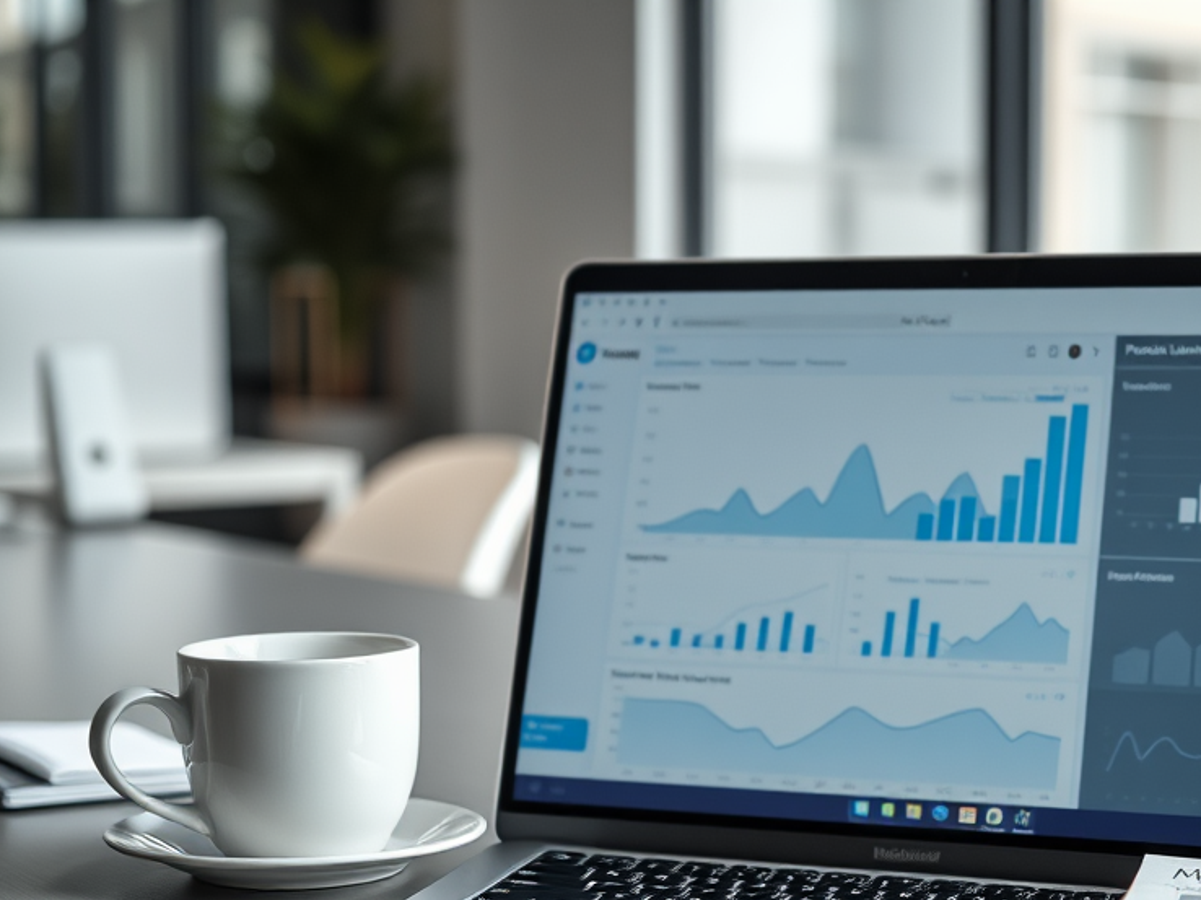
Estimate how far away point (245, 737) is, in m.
0.798
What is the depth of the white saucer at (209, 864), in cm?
82.4
